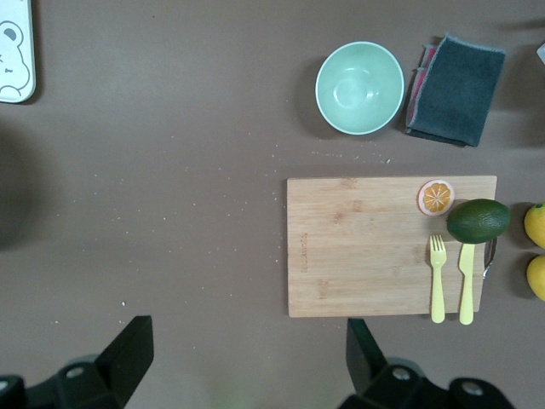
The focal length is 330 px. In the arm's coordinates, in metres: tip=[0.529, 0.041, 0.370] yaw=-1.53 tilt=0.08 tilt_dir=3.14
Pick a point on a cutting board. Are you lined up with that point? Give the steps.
Cutting board: pixel (358, 230)
Spot straight below the gripper: (266, 196)
Error right in the image ≈ 0.147 m
Error up in the image ≈ -0.054 m
Image right, in the arm's axes = (cos(yaw), sin(yaw)) = (cos(-1.53), sin(-1.53)) = (0.041, -0.999)
Image up, in the arm's axes = (-sin(yaw), cos(yaw)) = (0.999, 0.041)
Move = error right × image right + error up × image up = 0.147 × (0.041, -0.999) + (-0.054) × (0.999, 0.041) = (-0.048, -0.149) m
Target = tip + move = (0.529, 0.041) + (-0.048, -0.149) = (0.481, -0.108) m
Distance to move = √((-0.048)² + (-0.149)²) = 0.157 m
Lined up (within 0.02 m)? 0.157 ≥ 0.02, so no
